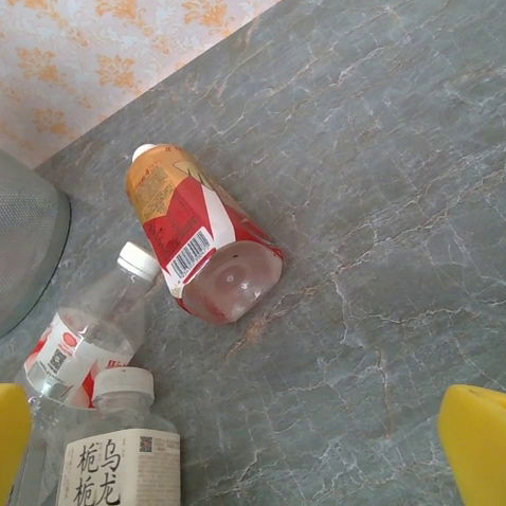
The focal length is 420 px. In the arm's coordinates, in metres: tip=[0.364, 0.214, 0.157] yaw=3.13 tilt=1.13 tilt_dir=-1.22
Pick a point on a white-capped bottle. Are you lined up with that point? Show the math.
White-capped bottle: at (121, 457)
Spot straight below the gripper: (418, 453)
Error right in the picture ≈ -0.151 m
Error up in the picture ≈ 0.004 m
Picture right, in the arm's axes = (cos(yaw), sin(yaw)) = (cos(3.13), sin(3.13)) = (-1.000, 0.012)
Picture up, in the arm's axes = (-sin(yaw), cos(yaw)) = (-0.012, -1.000)
Move = error right × picture right + error up × picture up = -0.151 × (-1.000, 0.012) + 0.004 × (-0.012, -1.000) = (0.151, -0.006) m
Target = tip + move = (0.364, 0.214) + (0.151, -0.006) = (0.515, 0.208) m
Distance to move = √(0.151² + (-0.006)²) = 0.151 m
Lined up (within 0.02 m)? 0.151 ≥ 0.02, so no
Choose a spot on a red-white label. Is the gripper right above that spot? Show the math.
Red-white label: at (70, 362)
Spot straight below the gripper: (418, 453)
Error right in the picture ≈ -0.198 m
Error up in the picture ≈ 0.064 m
Picture right, in the arm's axes = (cos(yaw), sin(yaw)) = (cos(3.13), sin(3.13)) = (-1.000, 0.012)
Picture up, in the arm's axes = (-sin(yaw), cos(yaw)) = (-0.012, -1.000)
Move = error right × picture right + error up × picture up = -0.198 × (-1.000, 0.012) + 0.064 × (-0.012, -1.000) = (0.197, -0.066) m
Target = tip + move = (0.364, 0.214) + (0.197, -0.066) = (0.561, 0.148) m
Distance to move = √(0.197² + (-0.066)²) = 0.208 m
Lined up (within 0.02 m)? 0.208 ≥ 0.02, so no
